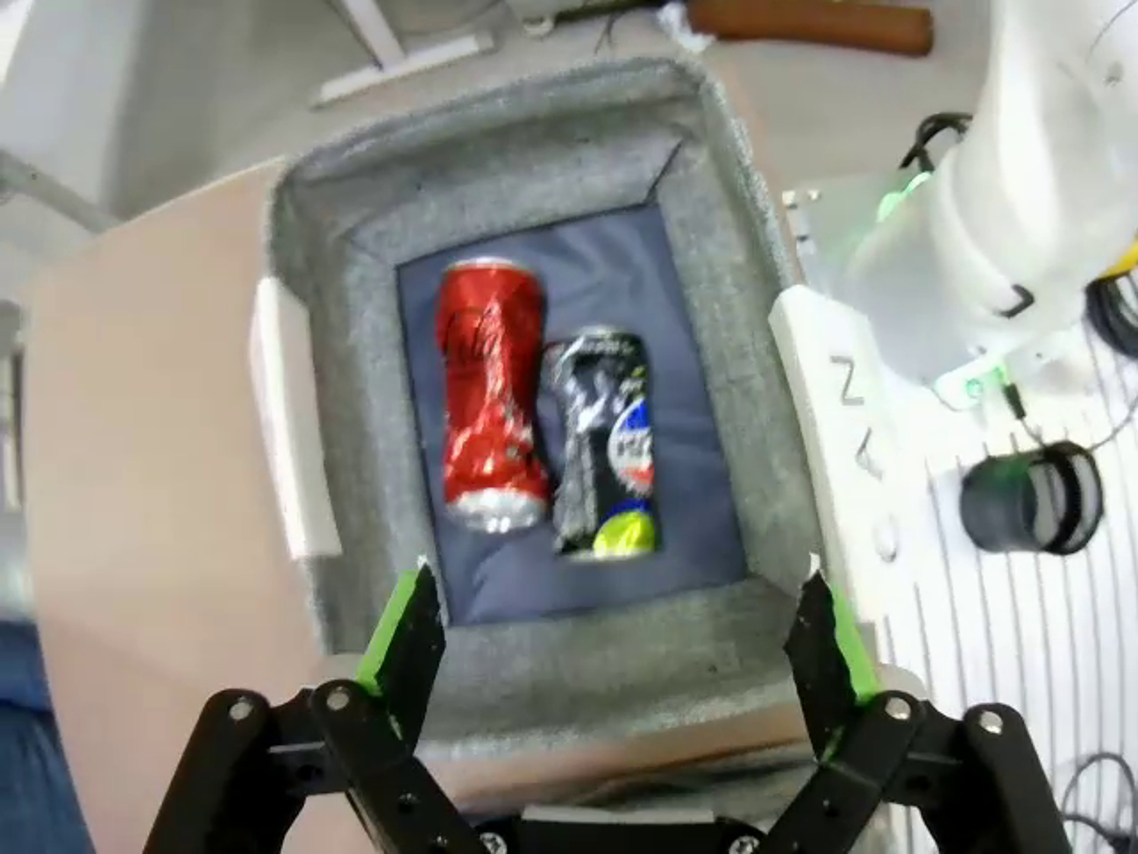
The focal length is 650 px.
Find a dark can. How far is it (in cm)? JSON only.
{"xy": [594, 369], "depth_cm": 29.9}
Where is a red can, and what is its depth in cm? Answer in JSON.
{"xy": [488, 321], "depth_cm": 30.4}
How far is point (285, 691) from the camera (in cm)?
34.5
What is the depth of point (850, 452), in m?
0.225
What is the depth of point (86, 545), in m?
0.376
